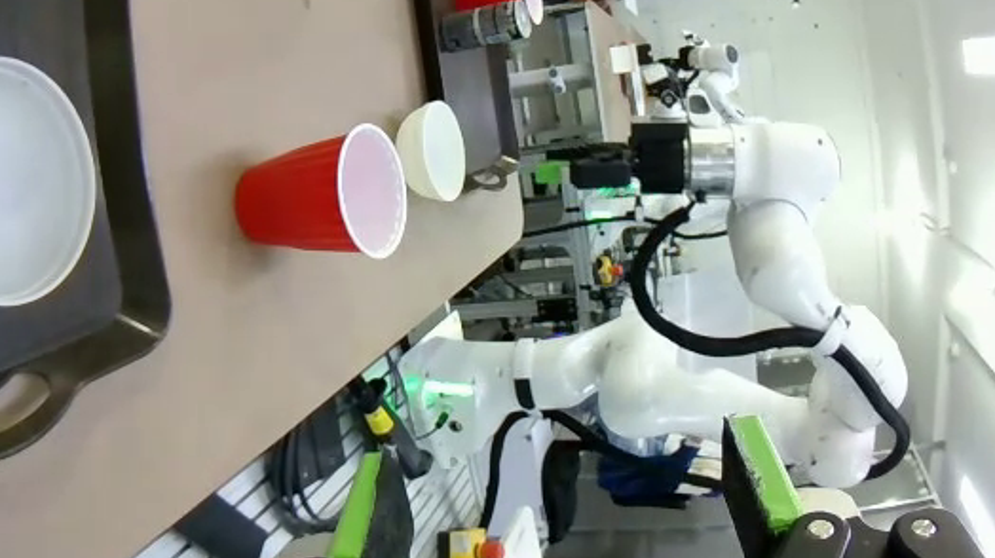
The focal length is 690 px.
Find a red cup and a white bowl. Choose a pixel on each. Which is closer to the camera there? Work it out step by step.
Red cup: at (331, 194), depth: about 44.9 cm
White bowl: at (10, 173), depth: about 29.5 cm
Depths: 29.5 < 44.9
Closer: white bowl
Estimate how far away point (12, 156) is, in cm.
29.6
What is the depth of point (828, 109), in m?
4.83
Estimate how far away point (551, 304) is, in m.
2.67
